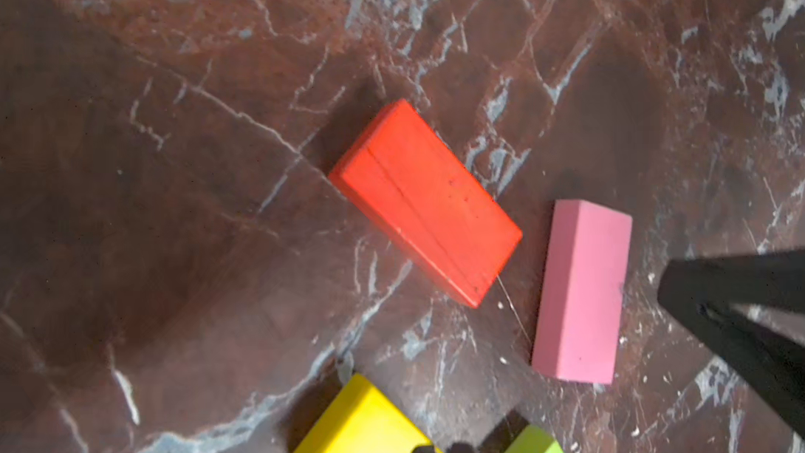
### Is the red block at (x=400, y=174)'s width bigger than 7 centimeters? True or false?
False.

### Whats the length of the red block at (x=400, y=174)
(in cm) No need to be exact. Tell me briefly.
About 6 centimeters, I think.

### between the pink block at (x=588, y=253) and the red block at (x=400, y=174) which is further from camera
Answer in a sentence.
The pink block lies farther out.

